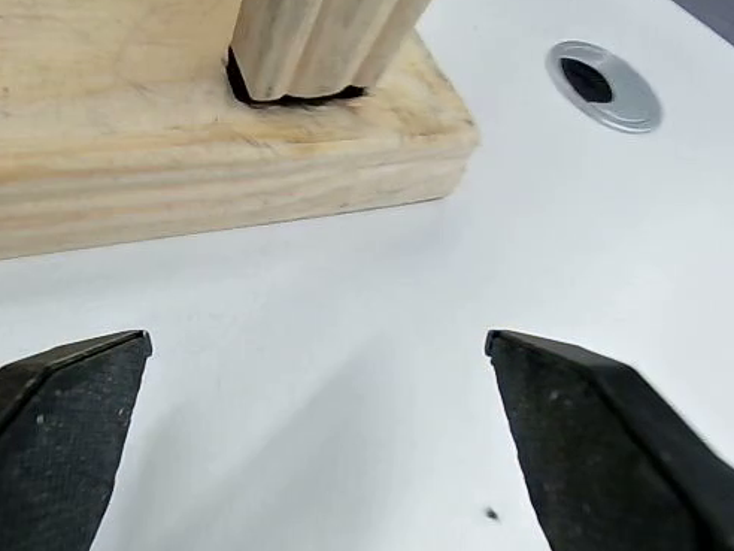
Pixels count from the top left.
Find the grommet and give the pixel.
<606, 84>
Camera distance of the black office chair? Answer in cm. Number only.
Not visible.
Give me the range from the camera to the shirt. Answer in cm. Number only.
Can't see any shirt.
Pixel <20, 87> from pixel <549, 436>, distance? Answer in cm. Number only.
15.2
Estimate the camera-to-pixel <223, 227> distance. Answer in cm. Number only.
14.3
